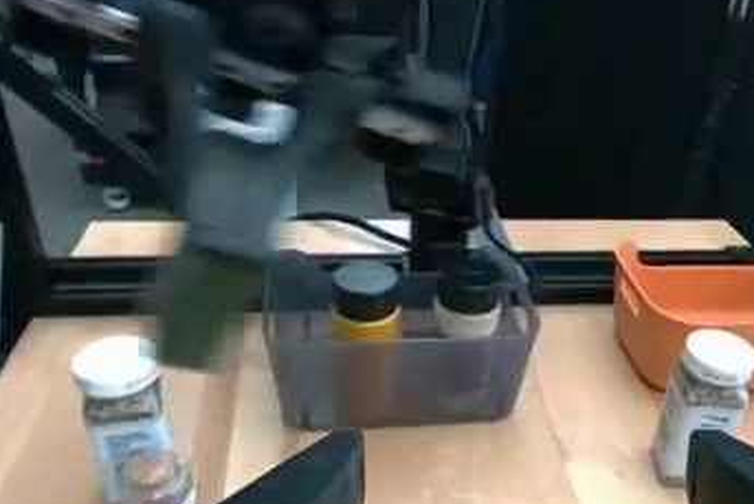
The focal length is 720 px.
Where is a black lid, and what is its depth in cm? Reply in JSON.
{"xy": [363, 278], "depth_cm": 48.5}
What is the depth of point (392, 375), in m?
0.501
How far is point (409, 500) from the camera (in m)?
0.474
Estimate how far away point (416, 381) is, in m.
0.507
